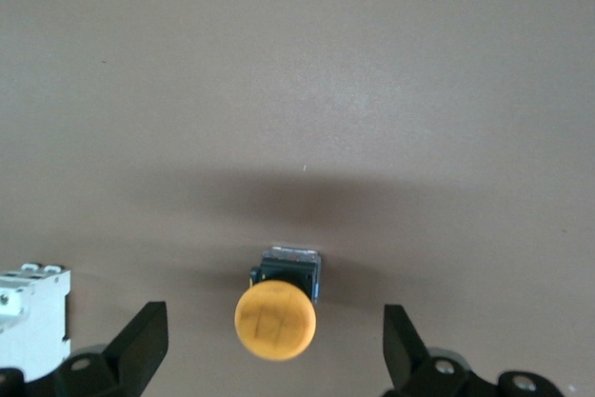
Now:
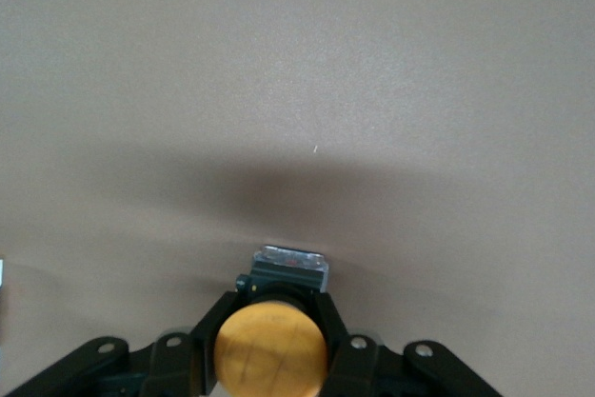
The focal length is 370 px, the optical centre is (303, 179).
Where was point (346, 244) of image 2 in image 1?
[334, 241]
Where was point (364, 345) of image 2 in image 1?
on the gripper
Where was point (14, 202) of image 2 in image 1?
[77, 225]
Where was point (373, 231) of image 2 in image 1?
[356, 230]
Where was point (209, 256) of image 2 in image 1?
[228, 258]
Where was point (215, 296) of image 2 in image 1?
[234, 288]
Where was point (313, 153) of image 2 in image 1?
[303, 171]
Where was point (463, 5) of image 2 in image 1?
[411, 47]
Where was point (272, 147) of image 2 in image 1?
[271, 168]
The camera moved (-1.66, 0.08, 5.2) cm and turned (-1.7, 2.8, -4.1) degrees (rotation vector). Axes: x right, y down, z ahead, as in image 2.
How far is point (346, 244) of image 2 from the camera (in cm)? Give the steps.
Same point in image 1: (334, 241)
Lens distortion: small
Corrected for the turn = (334, 241) rotated by (1.7, -2.8, 4.1) degrees = (312, 231)
Parallax in x = 312 − 346 = -34 px
Pixels from centre = 312 − 303 = 9 px
Depth = (focal length × move right − pixels from centre × move ahead) ÷ parallax = (370 × (-1.66) − 9 × 5.2) ÷ (-34) = (-614.2 − 46.8) ÷ (-34) = -661 ÷ (-34) = 19.4 cm
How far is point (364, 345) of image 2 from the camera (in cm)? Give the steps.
Same point in image 1: it moves with the camera, so can't triangulate
Depth ≈ 11.6 cm
